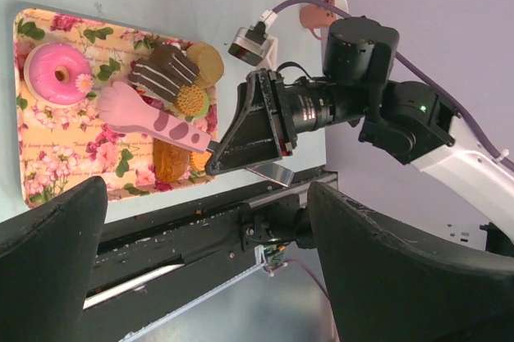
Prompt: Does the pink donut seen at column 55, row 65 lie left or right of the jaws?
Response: left

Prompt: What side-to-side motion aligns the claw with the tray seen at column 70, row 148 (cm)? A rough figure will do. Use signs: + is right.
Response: -15

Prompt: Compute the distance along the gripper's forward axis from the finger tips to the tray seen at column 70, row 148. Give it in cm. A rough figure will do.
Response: 17

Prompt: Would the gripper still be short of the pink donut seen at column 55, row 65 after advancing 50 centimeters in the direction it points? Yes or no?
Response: no

